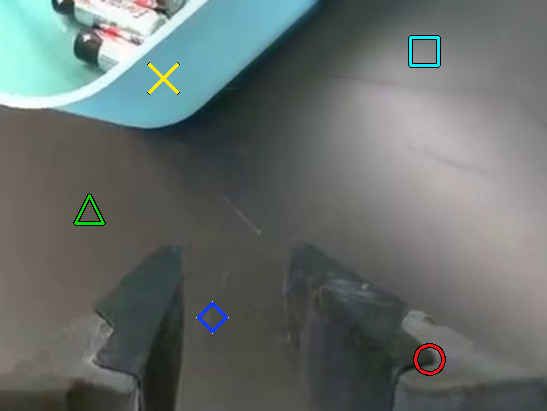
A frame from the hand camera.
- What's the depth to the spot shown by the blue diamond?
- 19.0 cm.
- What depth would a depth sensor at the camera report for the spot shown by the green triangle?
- 20.3 cm.
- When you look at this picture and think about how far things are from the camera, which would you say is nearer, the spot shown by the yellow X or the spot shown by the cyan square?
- The spot shown by the yellow X.
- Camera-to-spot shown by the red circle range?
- 6.5 cm.
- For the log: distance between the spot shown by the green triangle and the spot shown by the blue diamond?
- 6.4 cm.
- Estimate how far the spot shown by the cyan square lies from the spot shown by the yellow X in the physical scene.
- 9.5 cm.
